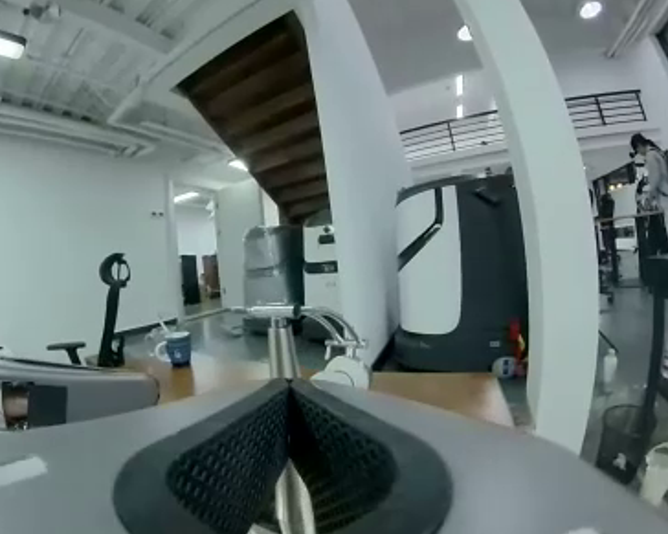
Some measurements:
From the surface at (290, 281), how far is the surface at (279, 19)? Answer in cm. 211.3 centimeters
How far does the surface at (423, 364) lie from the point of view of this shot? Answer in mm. 1420 millimeters
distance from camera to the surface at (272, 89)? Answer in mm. 2048 millimeters
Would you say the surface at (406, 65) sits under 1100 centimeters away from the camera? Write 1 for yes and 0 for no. 1
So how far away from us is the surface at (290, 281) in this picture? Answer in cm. 245.7 centimeters
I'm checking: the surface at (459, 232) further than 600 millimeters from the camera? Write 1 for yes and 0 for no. 1
